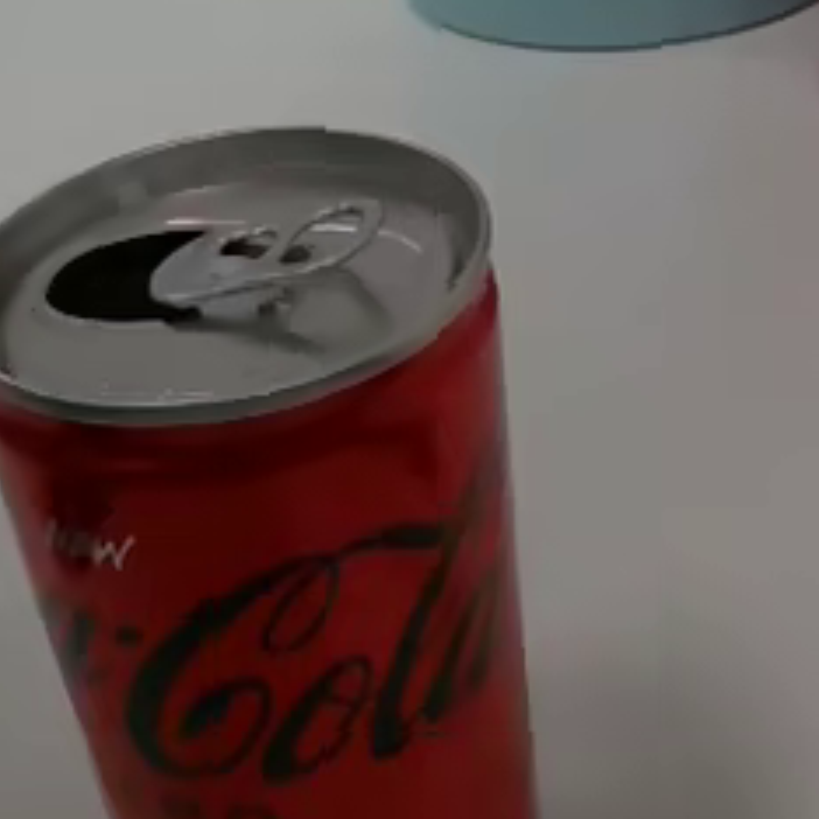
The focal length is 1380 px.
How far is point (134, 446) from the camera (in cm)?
11.5
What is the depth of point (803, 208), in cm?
33.3
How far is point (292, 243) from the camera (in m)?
0.136
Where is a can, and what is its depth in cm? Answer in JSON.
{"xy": [257, 474], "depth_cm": 11.6}
